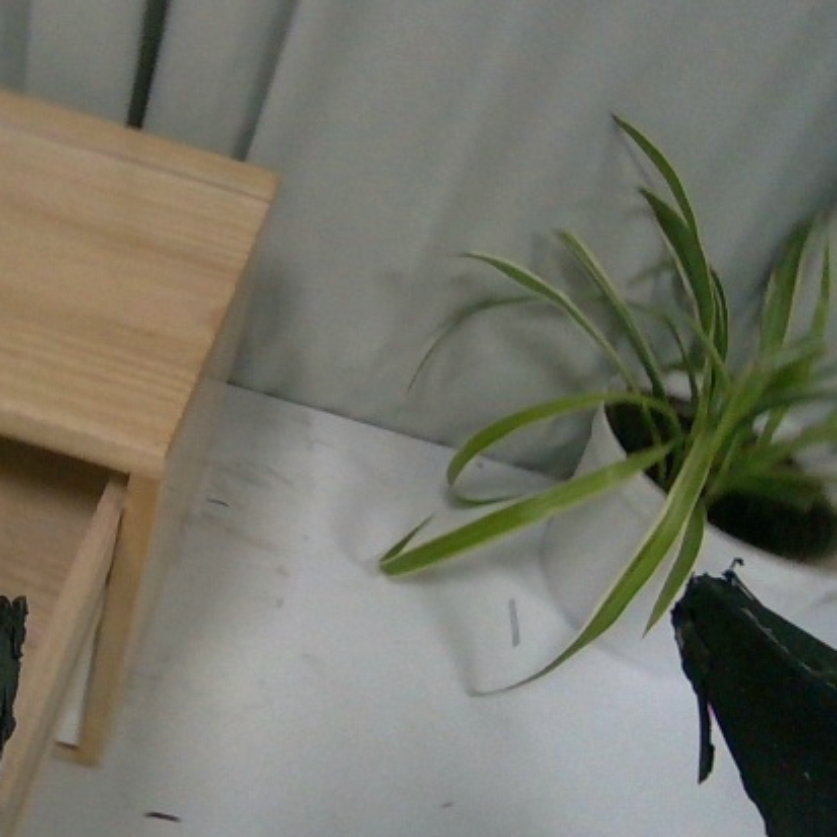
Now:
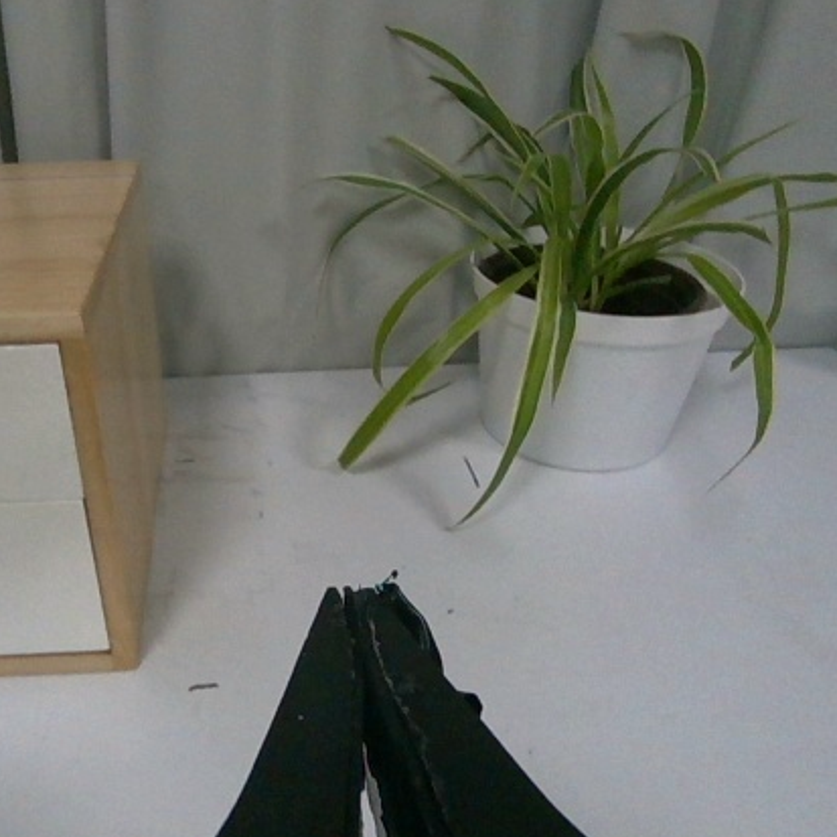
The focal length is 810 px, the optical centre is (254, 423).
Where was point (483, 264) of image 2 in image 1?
[611, 410]
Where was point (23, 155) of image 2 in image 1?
[152, 112]
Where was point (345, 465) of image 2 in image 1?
[386, 571]
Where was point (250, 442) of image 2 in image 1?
[292, 502]
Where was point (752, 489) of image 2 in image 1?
hidden
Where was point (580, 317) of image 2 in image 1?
[707, 535]
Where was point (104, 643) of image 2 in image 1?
[73, 739]
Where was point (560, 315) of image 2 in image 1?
[687, 527]
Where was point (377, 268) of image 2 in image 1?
[492, 358]
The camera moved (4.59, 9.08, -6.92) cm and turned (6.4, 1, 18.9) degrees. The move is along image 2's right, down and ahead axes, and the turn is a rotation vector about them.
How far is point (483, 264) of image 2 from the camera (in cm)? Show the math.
Same point in image 1: (611, 410)
Lens distortion: small
With the camera's turn undone = (611, 410) rotated by (-6.4, -1, -18.9) degrees = (585, 387)
Disparity in y = 387 - 264 = 123 px
Pixels from centre = 387 - 423 = -36 px
Depth = (focal length × move down - pixels from centre × move ahead) / disparity = (810 × 9.08 - (-36) × (-6.92)) / 123 = (7354.8 - 249.12) / 123 = 7105.68 / 123 = 57.8 cm
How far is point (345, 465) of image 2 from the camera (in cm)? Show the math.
Same point in image 1: (386, 571)
Lens distortion: small
With the camera's turn undone = (386, 571) rotated by (-6.4, -1, -18.9) degrees = (431, 614)
Disparity in y = 614 - 465 = 149 px
Pixels from centre = 614 - 423 = 191 px
Depth = (focal length × move down - pixels from centre × move ahead) / disparity = (810 × 9.08 - 191 × (-6.92)) / 149 = (7354.8 - (-1321.72)) / 149 = 8676.52 / 149 = 58.2 cm
